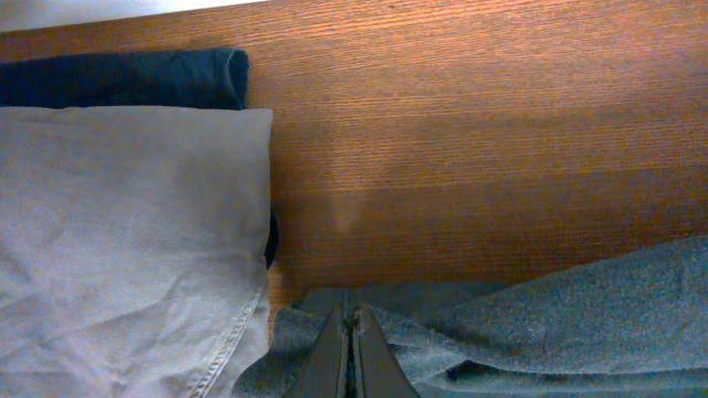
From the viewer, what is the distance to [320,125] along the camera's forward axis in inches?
10.35

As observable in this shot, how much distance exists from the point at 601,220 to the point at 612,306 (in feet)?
0.310

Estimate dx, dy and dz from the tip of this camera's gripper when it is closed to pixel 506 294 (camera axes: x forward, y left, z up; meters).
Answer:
(0.082, -0.076, -0.013)

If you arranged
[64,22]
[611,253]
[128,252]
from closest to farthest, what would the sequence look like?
[128,252] < [611,253] < [64,22]

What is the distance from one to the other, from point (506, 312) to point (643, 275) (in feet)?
0.223

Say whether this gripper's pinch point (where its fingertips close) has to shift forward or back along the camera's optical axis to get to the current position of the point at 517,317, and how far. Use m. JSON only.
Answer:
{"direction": "forward", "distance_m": 0.079}

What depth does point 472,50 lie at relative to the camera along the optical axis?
0.257 meters

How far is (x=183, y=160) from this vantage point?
0.635 feet

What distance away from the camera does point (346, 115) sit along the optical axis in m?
0.262

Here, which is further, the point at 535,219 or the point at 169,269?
the point at 535,219

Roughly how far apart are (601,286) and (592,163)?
0.112 metres

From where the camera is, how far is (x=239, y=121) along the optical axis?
0.207 metres

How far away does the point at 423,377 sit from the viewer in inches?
7.23

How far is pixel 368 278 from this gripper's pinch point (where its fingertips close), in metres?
0.163

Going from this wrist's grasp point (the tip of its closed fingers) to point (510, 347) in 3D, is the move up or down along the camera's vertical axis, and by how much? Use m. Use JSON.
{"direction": "down", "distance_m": 0.039}

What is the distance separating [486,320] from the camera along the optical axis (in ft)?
0.576

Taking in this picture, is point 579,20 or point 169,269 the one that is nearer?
point 169,269

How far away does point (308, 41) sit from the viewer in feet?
0.871

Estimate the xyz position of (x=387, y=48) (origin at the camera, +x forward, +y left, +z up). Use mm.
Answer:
(261, -24, 111)

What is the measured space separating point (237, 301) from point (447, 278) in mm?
142

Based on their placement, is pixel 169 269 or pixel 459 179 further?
pixel 459 179

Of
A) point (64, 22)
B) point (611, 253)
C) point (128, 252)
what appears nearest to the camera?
point (128, 252)

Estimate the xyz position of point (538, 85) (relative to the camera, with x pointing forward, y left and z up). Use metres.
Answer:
(0.253, -0.130, 0.081)

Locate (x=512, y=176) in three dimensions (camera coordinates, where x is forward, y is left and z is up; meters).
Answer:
(0.252, -0.111, 0.016)

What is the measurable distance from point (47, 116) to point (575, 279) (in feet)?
0.945

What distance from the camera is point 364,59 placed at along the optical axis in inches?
10.32

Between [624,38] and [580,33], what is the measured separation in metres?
0.030
